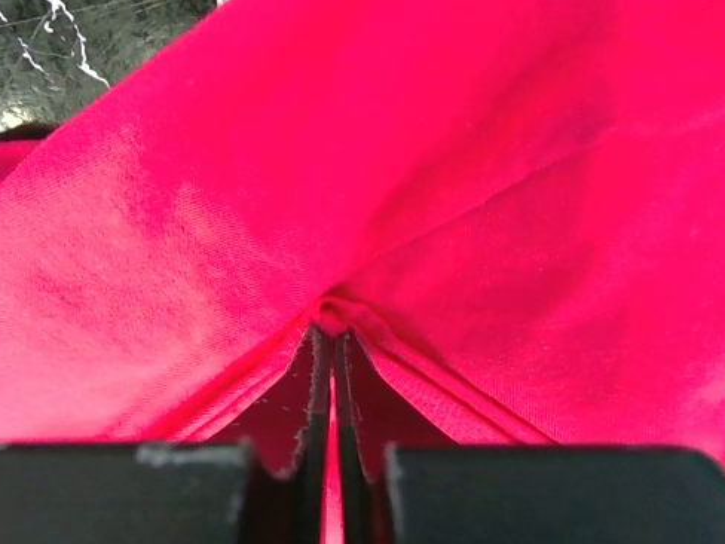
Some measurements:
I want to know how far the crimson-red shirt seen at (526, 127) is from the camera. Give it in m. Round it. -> 0.12 m
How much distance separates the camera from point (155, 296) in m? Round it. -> 0.14 m
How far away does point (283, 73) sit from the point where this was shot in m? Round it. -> 0.12 m
